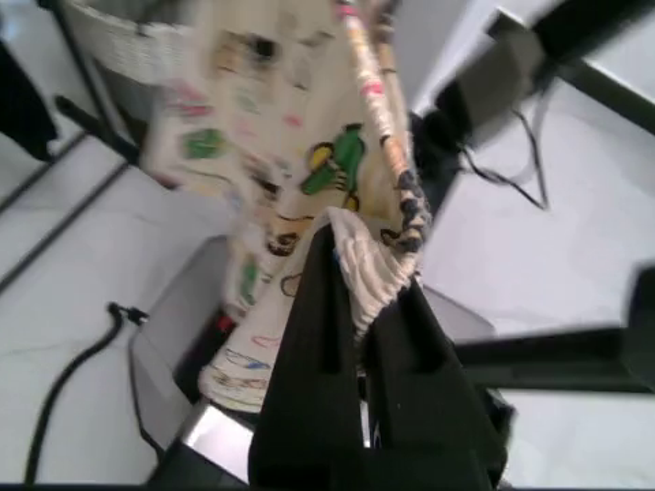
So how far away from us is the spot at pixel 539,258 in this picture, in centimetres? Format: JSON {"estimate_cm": 134.9}
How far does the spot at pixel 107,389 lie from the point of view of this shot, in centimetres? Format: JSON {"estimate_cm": 91.7}
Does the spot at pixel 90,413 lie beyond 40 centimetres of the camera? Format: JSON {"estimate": true}
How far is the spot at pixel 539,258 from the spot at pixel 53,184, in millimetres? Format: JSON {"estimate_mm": 1347}
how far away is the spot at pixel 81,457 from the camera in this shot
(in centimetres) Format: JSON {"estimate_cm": 85.7}
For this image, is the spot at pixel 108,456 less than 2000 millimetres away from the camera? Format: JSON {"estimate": true}
